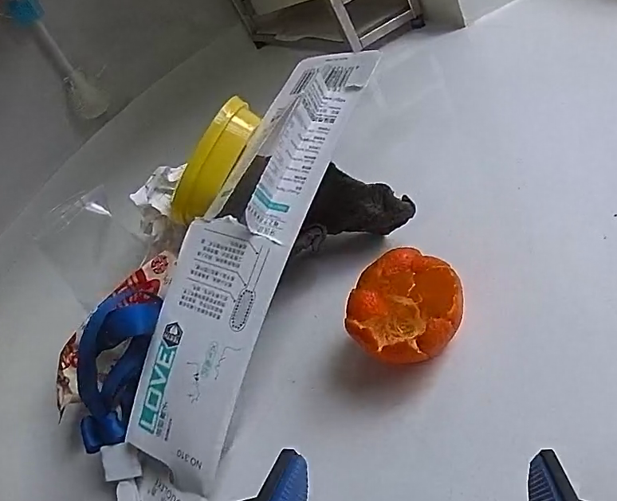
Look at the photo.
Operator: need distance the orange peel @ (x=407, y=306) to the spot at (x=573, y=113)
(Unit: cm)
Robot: 16.8
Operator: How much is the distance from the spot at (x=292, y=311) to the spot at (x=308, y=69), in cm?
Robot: 12.3
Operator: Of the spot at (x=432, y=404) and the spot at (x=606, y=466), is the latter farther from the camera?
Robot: no
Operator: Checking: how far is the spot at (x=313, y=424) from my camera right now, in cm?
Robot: 19.0
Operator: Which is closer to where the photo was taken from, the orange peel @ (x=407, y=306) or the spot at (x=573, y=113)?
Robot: orange peel @ (x=407, y=306)
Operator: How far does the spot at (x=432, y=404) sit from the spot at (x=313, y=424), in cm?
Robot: 5.0
